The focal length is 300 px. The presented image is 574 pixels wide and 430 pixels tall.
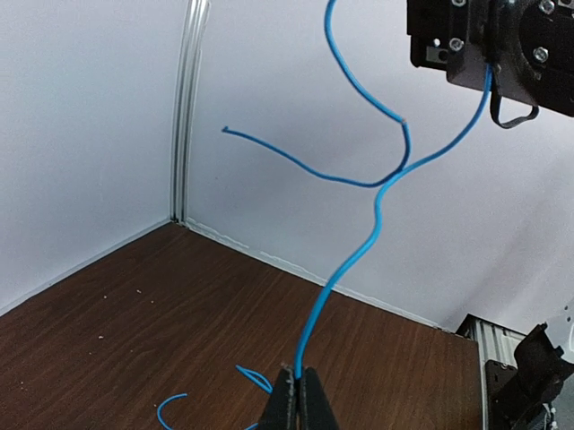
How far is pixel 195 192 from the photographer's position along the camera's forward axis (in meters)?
0.69

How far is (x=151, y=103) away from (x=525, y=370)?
779mm

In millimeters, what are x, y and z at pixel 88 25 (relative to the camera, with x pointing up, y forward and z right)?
(320, 335, -332)

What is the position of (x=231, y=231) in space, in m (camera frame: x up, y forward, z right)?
(-0.017, 0.683, -0.144)

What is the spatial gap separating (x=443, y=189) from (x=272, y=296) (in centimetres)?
34.8

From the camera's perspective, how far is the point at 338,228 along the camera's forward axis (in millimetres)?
577

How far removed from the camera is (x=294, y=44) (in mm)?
481

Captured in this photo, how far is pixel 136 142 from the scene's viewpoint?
537 millimetres

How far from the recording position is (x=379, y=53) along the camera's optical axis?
0.43 metres

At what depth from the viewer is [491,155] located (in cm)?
41.7

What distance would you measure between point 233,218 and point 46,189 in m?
0.40

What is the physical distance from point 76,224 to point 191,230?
0.26 meters

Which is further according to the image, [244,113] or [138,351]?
[244,113]

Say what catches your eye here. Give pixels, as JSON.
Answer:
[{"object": "cable", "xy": [359, 255]}]

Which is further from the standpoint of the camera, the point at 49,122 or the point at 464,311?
the point at 464,311

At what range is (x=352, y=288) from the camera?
61.1 cm

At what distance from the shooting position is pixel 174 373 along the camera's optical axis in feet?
1.09

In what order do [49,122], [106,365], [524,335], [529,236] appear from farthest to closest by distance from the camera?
1. [524,335]
2. [529,236]
3. [49,122]
4. [106,365]
